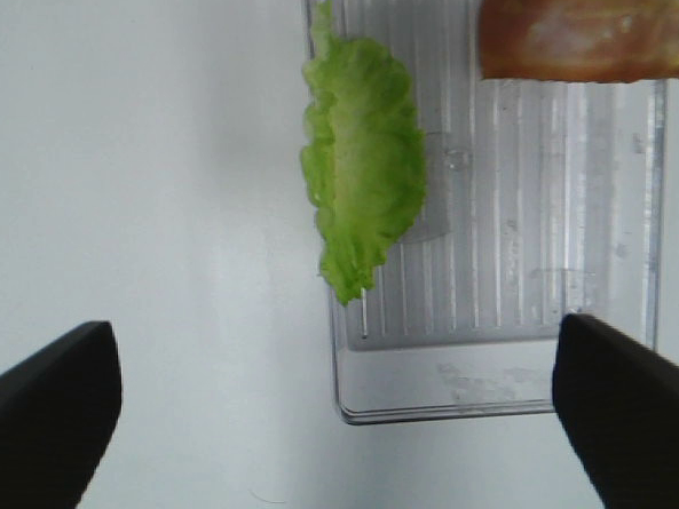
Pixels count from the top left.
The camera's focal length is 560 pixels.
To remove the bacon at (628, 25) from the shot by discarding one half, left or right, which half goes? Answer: Right.
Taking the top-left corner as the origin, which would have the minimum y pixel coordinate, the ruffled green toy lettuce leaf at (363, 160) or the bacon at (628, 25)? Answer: The bacon.
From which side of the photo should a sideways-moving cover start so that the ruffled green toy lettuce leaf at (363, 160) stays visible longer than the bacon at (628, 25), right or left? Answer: Right.
